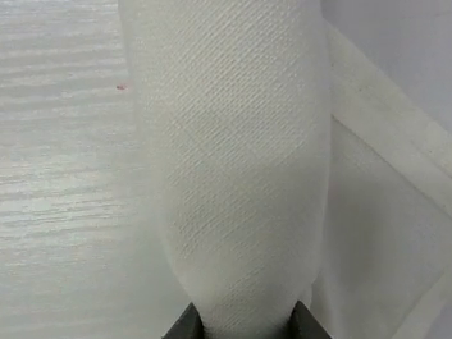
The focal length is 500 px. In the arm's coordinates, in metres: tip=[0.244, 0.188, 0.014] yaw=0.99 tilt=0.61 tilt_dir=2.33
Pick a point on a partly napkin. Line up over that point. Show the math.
Partly napkin: pixel (309, 186)
Going straight down, the gripper lands at: (247, 314)
Error right in the image: about 0.012 m
Error up in the image: about 0.042 m
Image right, in the arm's axes = (cos(yaw), sin(yaw)) = (cos(0.99), sin(0.99)) = (0.549, 0.836)
Image up, in the arm's axes = (-sin(yaw), cos(yaw)) = (-0.836, 0.549)
Move = error right * image right + error up * image up = 0.012 * (0.549, 0.836) + 0.042 * (-0.836, 0.549) = (-0.029, 0.033) m
Target = tip + move = (0.244, 0.188) + (-0.029, 0.033) = (0.215, 0.221) m
Distance to move = sqrt((-0.029)^2 + 0.033^2) = 0.044 m
Lined up already (within 0.02 m)? 0.044 >= 0.02, so no
